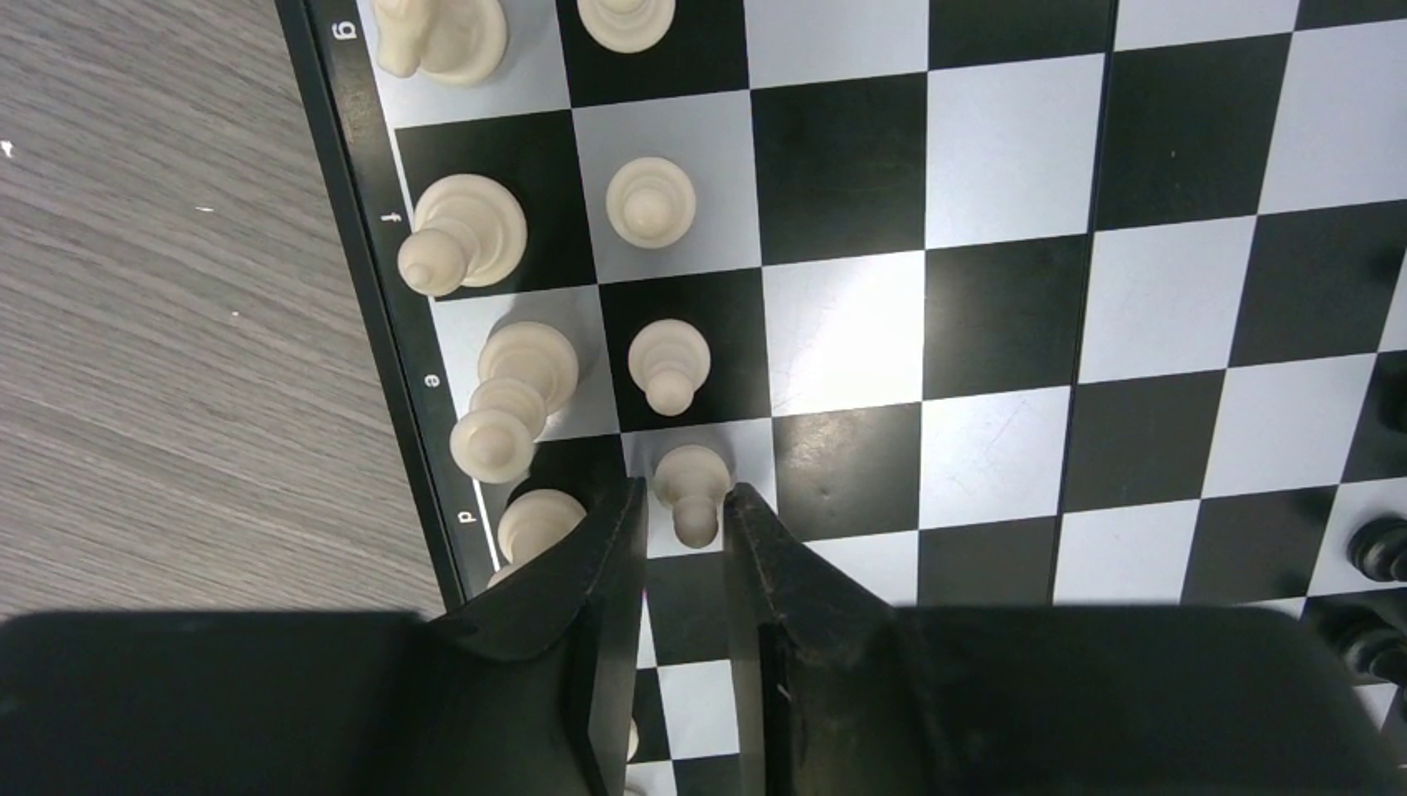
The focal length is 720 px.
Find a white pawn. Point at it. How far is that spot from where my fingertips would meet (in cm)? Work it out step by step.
Where the fingertips would meet: at (680, 494), depth ≈ 14.9 cm
White pawn: at (666, 357), depth ≈ 13.8 cm
Ahead = object depth − fingertip depth = 13.8 − 14.9 = -1.1 cm
Right of the fingertips ≈ -0.2 cm
Down from the fingertips ≈ -2.8 cm
Distance = √(ahead² + right² + down²) = √((-1.1)² + (-0.2)² + (-2.8)²) = 3.0 cm
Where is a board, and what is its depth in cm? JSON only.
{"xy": [1032, 266], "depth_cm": 13.9}
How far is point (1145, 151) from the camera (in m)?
0.13
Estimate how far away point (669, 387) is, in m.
0.13
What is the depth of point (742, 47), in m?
0.12
